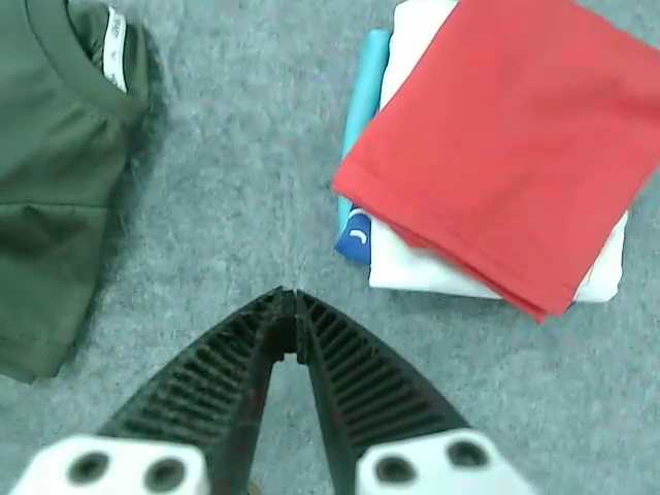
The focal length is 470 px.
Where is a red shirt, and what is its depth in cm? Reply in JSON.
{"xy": [504, 143], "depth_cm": 26.5}
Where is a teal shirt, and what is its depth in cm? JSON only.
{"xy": [364, 103], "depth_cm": 30.3}
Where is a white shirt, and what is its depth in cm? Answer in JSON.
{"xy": [434, 275], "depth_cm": 27.7}
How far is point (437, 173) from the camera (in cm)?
26.2
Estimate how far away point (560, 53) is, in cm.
26.8
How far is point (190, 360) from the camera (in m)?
0.10
